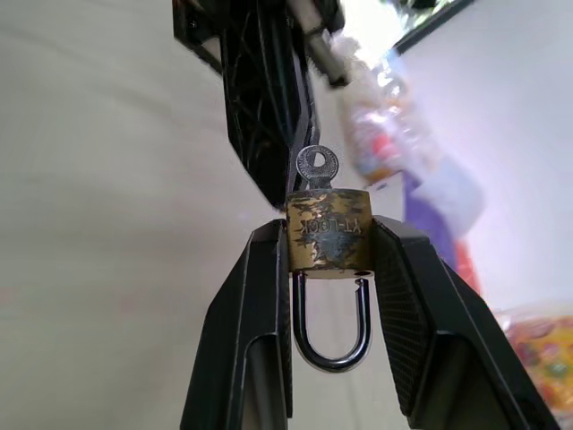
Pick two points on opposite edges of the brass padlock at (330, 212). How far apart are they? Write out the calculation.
Real size ≈ 2.3 cm
Edge pixels: (286, 212), (371, 212)
Size in the image = 371 - 286 = 85 px
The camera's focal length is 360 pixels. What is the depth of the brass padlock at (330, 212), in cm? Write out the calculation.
Depth = focal length * real size / size in the image = 360 * 2.3 / 85 = 9.7 cm
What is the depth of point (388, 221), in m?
0.096
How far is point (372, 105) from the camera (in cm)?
54.0
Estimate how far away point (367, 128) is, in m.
0.497
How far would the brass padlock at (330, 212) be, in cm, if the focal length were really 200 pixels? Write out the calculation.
Depth = focal length * real size / size in the image = 200 * 2.3 / 85 = 5.4 cm
